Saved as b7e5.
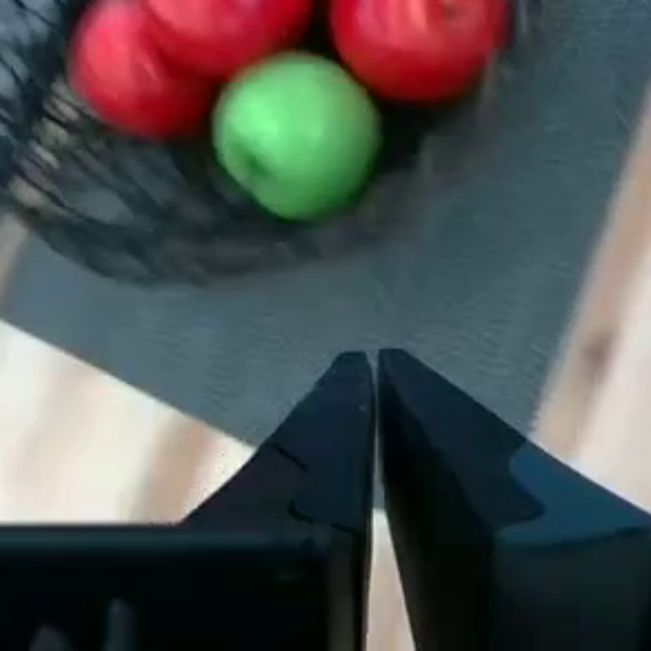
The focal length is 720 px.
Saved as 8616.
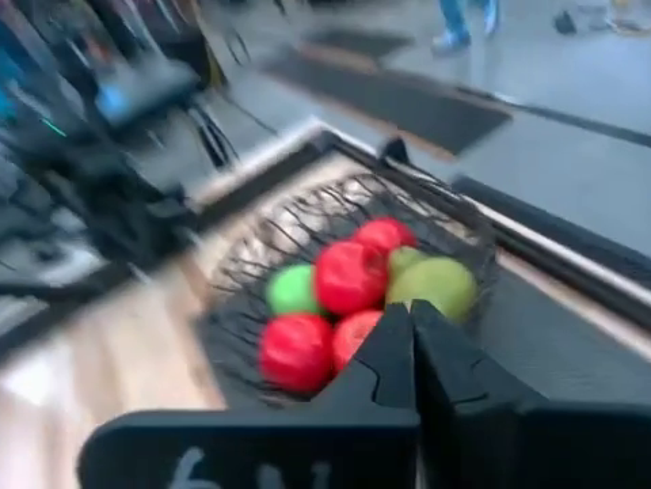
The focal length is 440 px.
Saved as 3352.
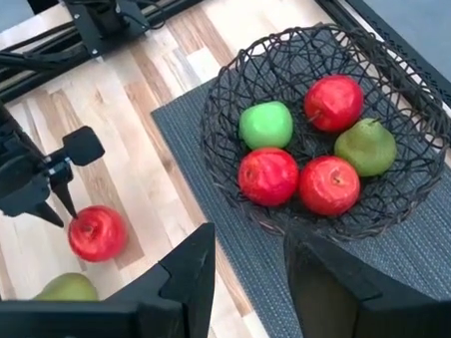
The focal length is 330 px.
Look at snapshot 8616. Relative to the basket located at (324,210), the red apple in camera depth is closer.
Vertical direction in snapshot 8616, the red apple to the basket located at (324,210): up.
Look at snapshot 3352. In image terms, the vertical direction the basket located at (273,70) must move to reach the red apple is down.
